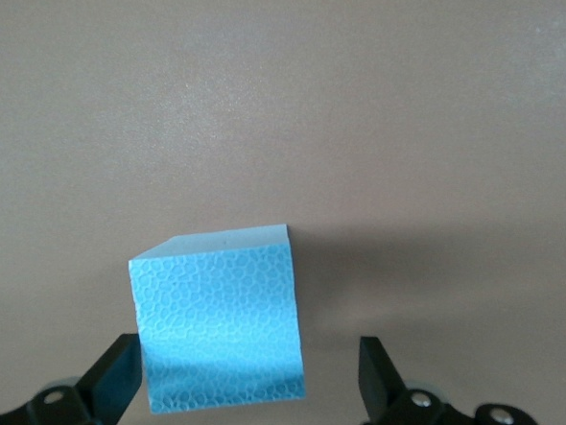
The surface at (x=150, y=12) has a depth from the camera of 18.4 cm.
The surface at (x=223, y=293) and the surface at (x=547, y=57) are 19.6 cm apart.
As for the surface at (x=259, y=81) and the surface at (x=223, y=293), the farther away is the surface at (x=259, y=81).
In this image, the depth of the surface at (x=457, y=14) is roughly 18.5 cm.
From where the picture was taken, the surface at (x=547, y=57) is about 18.7 cm away.
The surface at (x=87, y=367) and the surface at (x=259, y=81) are 17.8 cm apart.
